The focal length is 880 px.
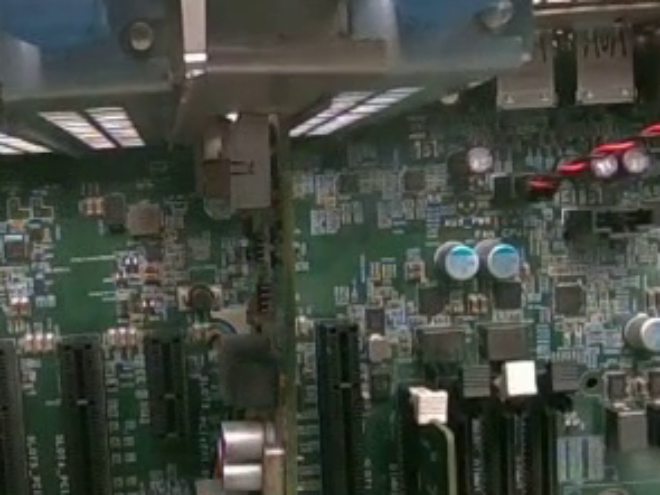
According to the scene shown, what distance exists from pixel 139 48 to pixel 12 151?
9.3 cm

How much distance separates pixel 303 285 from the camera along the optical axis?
0.213m

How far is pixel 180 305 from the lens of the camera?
0.209 m

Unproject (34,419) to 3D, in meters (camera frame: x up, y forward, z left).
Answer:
(-0.042, 0.204, 0.071)

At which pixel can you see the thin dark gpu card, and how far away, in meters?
(274, 469), 0.151 meters

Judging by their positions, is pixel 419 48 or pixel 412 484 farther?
pixel 412 484

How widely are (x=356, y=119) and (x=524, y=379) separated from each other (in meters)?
0.075

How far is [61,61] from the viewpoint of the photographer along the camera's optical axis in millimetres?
97

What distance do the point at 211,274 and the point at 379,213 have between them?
4.3cm

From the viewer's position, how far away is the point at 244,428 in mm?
152

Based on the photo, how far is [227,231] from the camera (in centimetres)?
21.0

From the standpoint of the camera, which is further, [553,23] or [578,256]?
[578,256]

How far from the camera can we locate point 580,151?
22.2 cm

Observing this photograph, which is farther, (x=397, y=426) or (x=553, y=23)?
(x=397, y=426)

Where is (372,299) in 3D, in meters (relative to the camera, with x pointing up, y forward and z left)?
(-0.012, 0.216, -0.010)

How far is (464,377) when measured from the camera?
0.202 metres

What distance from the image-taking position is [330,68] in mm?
102

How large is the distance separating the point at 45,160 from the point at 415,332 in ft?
0.320
